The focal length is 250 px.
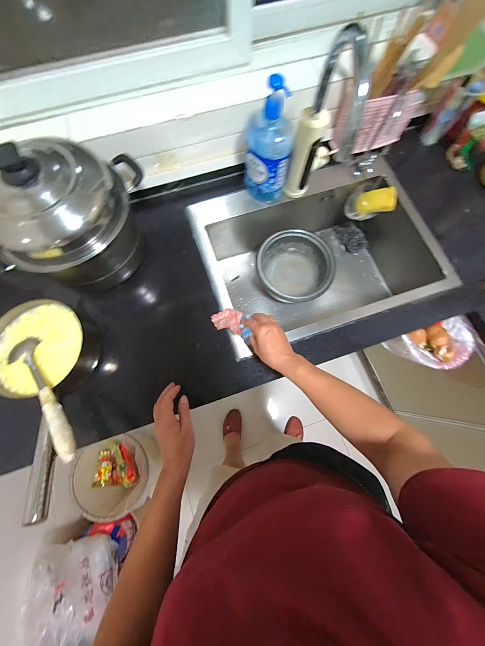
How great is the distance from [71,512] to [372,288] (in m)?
1.29

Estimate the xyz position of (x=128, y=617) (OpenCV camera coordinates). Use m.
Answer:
(-0.136, 0.348, 0.308)

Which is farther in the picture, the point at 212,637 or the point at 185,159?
the point at 185,159

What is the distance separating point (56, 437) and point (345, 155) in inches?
25.52

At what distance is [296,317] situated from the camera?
2.623ft

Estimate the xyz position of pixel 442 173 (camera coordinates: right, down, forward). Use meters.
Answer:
(0.588, -0.445, 0.727)

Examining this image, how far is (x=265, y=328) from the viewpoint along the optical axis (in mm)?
482

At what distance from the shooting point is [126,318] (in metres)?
0.64

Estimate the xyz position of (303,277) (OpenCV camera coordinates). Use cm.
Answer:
(19.5, -15.0, 79.3)

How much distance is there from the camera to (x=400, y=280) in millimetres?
843

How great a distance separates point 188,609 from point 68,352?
0.45m

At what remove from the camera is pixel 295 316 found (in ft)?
2.62

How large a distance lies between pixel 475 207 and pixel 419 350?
477 millimetres

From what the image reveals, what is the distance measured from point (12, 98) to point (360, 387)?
1563 millimetres

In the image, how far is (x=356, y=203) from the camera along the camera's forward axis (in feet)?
2.32

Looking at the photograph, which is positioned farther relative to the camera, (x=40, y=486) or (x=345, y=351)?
(x=345, y=351)

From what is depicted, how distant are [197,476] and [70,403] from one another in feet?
2.69

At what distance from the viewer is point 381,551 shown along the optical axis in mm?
208

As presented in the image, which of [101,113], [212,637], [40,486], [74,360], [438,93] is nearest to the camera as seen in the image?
[212,637]

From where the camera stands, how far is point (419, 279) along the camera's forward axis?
0.77m

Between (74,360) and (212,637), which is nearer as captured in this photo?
(212,637)

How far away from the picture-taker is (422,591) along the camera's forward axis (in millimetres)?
177

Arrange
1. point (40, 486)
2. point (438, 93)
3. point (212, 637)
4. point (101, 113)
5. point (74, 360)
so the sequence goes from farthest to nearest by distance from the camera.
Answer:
point (438, 93) > point (101, 113) > point (74, 360) > point (40, 486) > point (212, 637)
